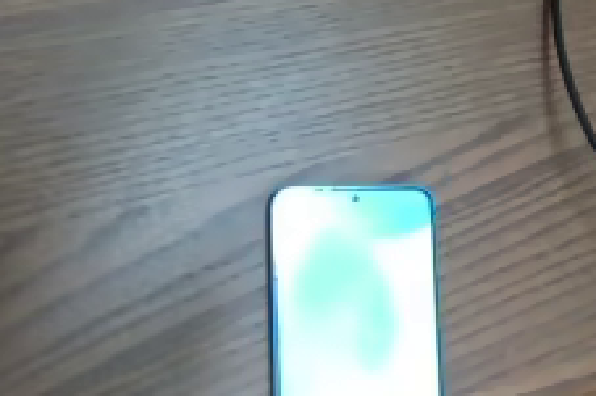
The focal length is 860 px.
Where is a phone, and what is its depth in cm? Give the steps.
Pixel: (353, 234)
Opposite edges: (274, 378), (440, 373)
Apparent span = √((440 - 274)² + (378 - 373)²) = 166 px
Physical span ≈ 7.4 cm
Distance = focal length × physical span / apparent span = 860 × 7.4 / 166 = 38.3 cm
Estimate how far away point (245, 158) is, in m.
0.381
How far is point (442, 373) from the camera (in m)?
0.384
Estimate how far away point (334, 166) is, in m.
0.393
